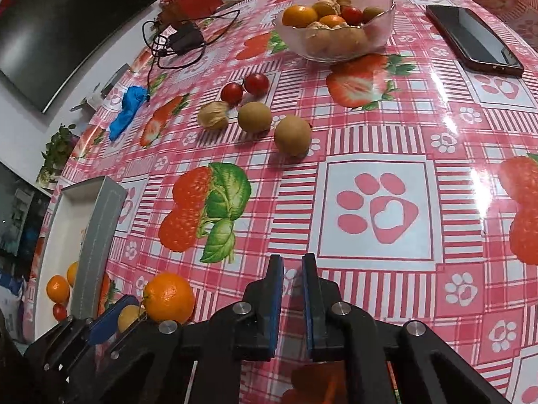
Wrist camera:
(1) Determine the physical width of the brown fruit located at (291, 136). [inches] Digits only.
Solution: 1.0
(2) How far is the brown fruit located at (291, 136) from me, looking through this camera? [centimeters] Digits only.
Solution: 14.9
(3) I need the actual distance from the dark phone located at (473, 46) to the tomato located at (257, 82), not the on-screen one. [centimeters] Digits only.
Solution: 22.3
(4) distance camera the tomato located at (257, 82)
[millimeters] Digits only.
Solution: 202
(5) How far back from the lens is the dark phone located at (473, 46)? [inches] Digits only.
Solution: 5.9
